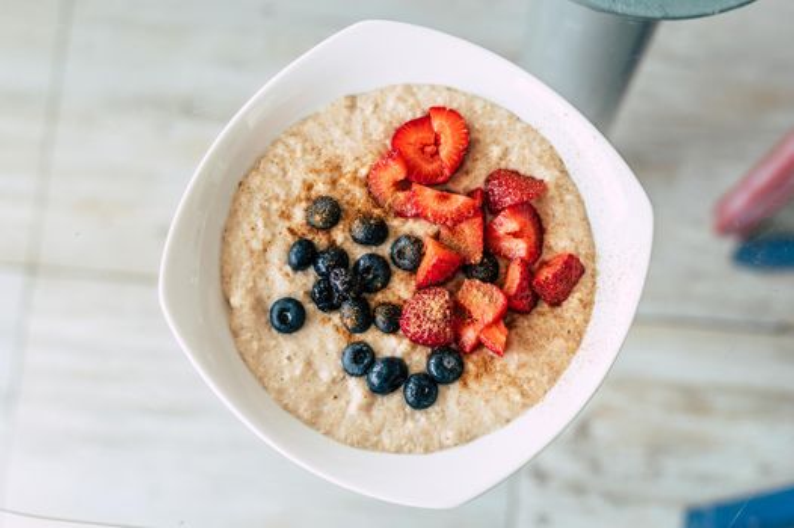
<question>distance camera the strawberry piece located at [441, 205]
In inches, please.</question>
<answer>20.9</answer>
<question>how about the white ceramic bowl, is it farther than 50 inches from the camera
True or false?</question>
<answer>false</answer>
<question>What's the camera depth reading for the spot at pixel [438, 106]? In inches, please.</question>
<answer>21.4</answer>
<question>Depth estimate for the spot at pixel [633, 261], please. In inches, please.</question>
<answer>21.0</answer>
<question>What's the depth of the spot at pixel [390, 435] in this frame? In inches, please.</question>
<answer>21.0</answer>
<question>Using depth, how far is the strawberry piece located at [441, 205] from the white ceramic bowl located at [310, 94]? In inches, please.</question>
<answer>2.6</answer>
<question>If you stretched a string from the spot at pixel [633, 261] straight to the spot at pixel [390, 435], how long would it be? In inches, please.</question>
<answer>4.4</answer>
